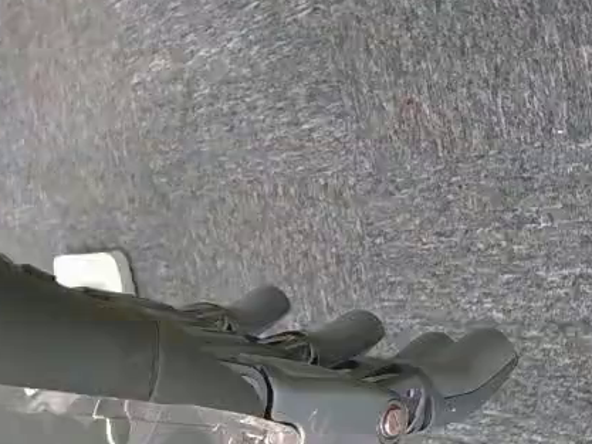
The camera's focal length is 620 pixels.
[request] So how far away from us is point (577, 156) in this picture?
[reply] 0.635 m
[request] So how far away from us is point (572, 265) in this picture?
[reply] 0.668 m
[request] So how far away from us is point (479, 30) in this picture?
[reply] 0.667 m
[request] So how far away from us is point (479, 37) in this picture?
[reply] 0.669 m
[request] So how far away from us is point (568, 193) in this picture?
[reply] 0.651 m
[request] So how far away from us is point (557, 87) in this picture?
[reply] 0.629 m
